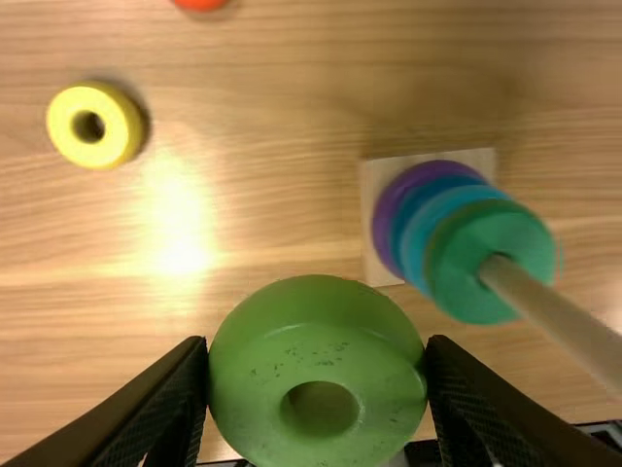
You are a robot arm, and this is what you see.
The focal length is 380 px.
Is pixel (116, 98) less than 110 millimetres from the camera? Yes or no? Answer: no
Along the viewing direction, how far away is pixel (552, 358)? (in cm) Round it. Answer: 30 centimetres from the camera.
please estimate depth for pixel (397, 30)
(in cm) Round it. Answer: It's about 22 centimetres away.
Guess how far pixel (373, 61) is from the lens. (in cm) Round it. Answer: Pixel (373, 61) sits about 23 centimetres away.
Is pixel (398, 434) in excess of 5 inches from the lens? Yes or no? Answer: no
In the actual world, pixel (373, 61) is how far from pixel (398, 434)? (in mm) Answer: I'd say 204 millimetres.
